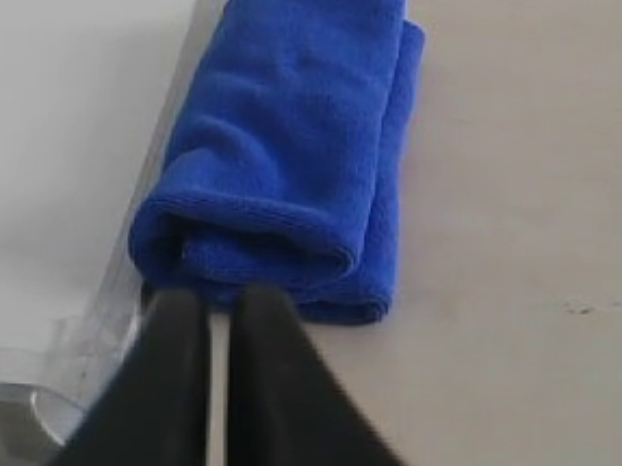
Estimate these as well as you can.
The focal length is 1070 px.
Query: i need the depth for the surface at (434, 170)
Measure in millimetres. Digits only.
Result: 398
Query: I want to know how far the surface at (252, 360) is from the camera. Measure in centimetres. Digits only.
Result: 10.0
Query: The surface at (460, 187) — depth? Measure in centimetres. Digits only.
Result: 39.1
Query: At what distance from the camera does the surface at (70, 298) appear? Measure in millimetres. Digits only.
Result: 354
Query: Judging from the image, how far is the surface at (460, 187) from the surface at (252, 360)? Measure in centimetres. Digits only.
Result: 29.8
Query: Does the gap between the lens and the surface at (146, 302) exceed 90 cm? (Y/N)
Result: N
